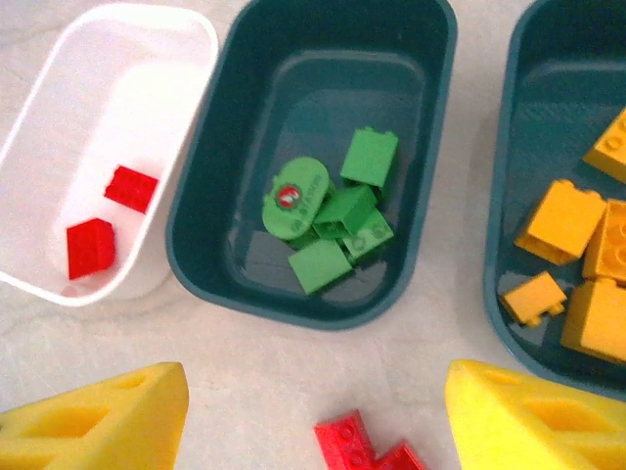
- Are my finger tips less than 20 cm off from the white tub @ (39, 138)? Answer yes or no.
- No.
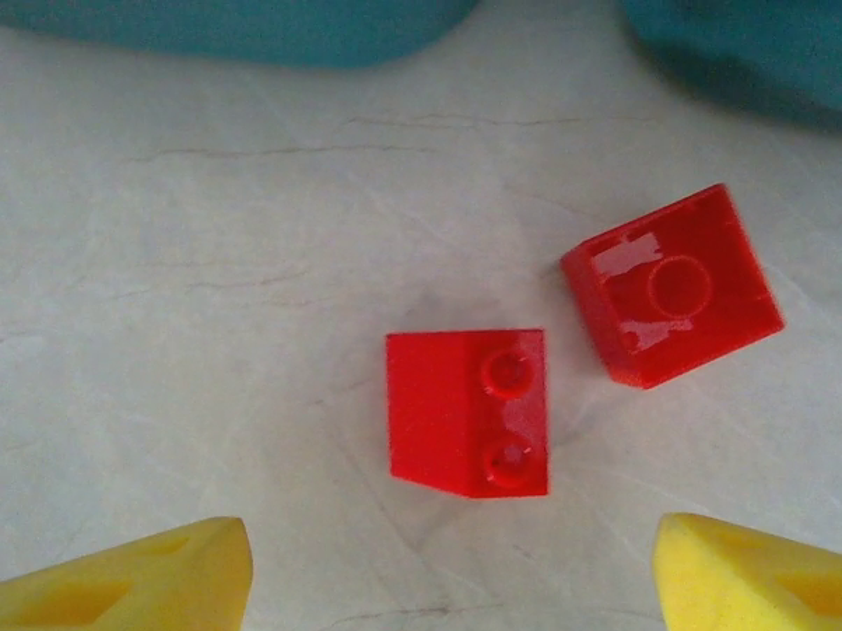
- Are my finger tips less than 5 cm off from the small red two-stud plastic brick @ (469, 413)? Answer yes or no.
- Yes.
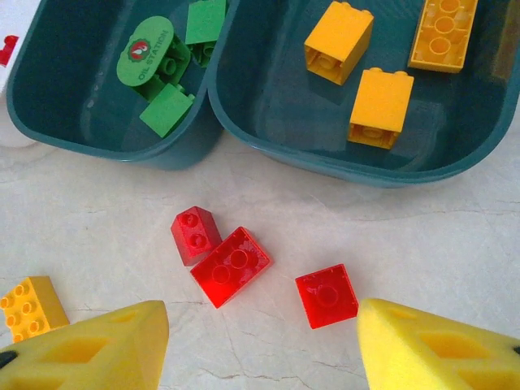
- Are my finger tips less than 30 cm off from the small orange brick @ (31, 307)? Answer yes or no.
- Yes.
